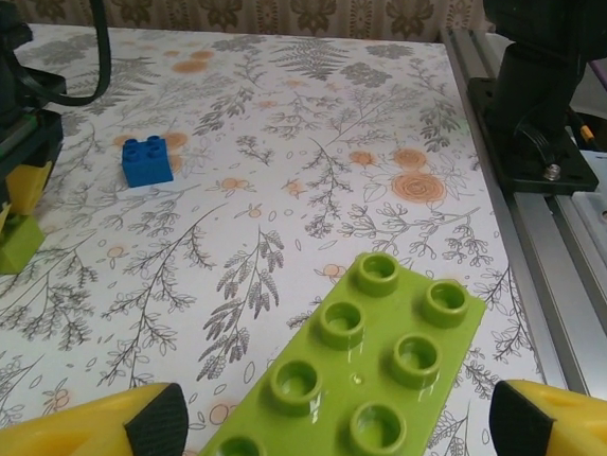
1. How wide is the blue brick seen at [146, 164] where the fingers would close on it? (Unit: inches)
Around 1.2 inches, I'd say.
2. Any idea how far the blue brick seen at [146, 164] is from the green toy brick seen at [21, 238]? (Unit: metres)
The distance is about 0.091 metres.
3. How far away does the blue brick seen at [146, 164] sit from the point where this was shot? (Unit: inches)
Roughly 11.5 inches from the viewpoint.
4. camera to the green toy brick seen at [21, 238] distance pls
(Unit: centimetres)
Maybe 23.8 centimetres.
